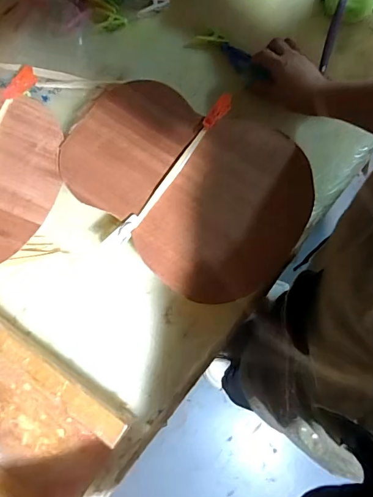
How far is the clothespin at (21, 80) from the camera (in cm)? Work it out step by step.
Opposite edges: (30, 66), (4, 99)
Actual size ≈ 5.8 cm
Size in the image = √((30 - 4)² + (99 - 66)²) = 42 px
Focal length ≈ 410 px
Distance = focal length × actual size / size in the image = 410 × 5.8 / 42 = 56.6 cm
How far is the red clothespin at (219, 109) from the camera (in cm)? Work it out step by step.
Opposite edges: (231, 94), (205, 129)
Actual size ≈ 5.8 cm
Size in the image = √((231 - 205)² + (129 - 94)²) = 44 px
Distance = focal length × actual size / size in the image = 410 × 5.8 / 44 = 54.0 cm
